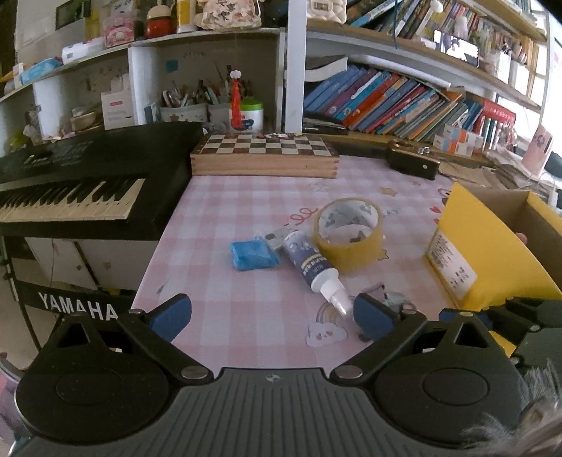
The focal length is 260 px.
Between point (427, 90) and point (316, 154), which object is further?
point (427, 90)

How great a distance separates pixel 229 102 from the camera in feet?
2.293

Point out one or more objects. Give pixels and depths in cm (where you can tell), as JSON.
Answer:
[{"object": "pink checked tablecloth", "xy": [246, 211], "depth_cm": 40.0}, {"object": "yellow tape roll", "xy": [350, 232]}, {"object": "blue packet", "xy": [253, 255], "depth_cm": 29.4}, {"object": "black Yamaha keyboard", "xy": [69, 189], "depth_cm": 42.4}, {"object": "wooden chessboard box", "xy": [265, 154], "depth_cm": 47.2}, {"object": "glue bottle", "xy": [314, 268], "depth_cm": 26.5}]

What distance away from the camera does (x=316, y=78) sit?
545 millimetres

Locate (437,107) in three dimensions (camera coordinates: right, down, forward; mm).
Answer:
(500, -380, 604)

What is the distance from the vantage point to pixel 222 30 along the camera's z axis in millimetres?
442

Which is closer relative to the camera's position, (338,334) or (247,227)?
(338,334)

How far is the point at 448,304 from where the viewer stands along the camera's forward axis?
25.6 cm

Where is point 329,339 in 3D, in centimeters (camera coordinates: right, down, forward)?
(5.5, 9.9, 23.1)

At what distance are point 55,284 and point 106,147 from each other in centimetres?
91.4

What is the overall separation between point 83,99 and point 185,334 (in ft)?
3.315

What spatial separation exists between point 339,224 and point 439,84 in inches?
24.39

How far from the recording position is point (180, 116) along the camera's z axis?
67.0cm

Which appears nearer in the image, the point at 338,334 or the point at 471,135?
the point at 338,334

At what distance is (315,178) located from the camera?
1.633 feet

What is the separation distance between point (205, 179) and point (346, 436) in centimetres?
48.4

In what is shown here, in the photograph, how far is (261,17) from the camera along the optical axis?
451mm

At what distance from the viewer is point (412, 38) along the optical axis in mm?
488
